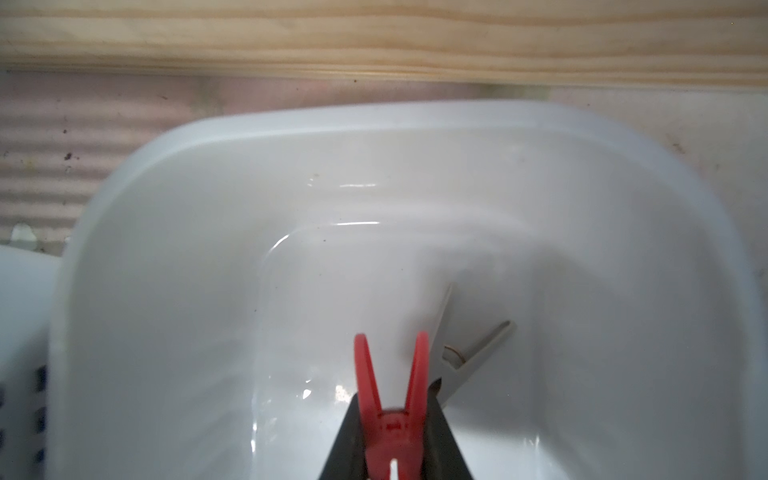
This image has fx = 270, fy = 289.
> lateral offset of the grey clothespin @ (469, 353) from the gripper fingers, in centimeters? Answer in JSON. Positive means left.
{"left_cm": -3.4}
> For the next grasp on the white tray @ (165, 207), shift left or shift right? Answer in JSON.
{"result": "left"}
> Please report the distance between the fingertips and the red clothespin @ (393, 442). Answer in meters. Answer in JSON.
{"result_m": 0.023}
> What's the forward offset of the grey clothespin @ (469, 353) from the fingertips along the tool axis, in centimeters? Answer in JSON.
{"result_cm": 2.2}
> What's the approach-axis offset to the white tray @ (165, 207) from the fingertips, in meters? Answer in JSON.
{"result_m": 0.010}
